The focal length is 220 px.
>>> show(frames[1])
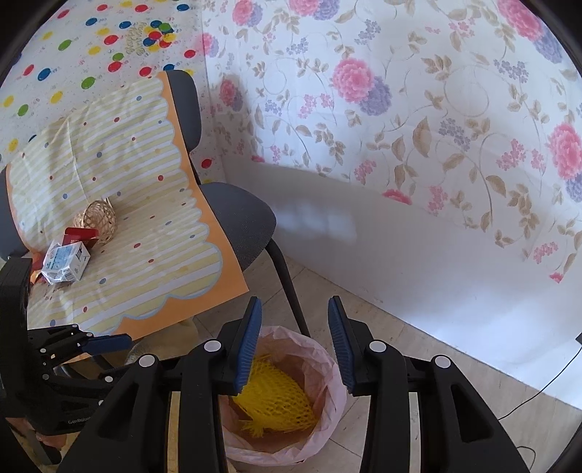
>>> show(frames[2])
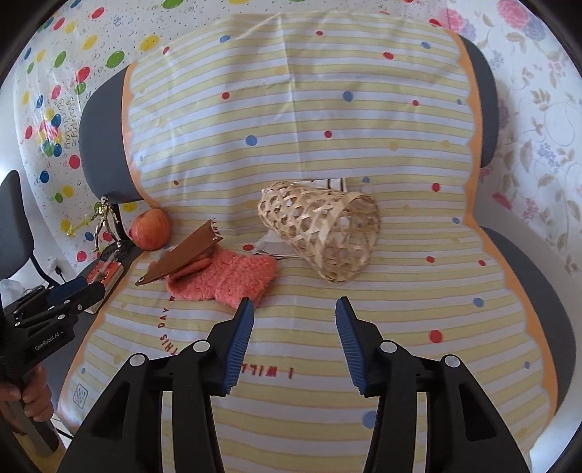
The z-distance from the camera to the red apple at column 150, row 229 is 12.3 inches.
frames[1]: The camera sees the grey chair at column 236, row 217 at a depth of 14.0 inches.
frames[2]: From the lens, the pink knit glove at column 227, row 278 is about 8.9 inches away.
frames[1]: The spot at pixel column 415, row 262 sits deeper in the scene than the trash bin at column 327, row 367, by 7.8 inches.
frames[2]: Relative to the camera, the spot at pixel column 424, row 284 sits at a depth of 8.6 inches.
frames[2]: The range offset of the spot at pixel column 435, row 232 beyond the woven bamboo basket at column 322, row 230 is 4.1 inches.
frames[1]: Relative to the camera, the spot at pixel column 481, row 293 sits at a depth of 16.4 inches.
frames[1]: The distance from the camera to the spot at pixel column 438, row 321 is 22.3 inches.
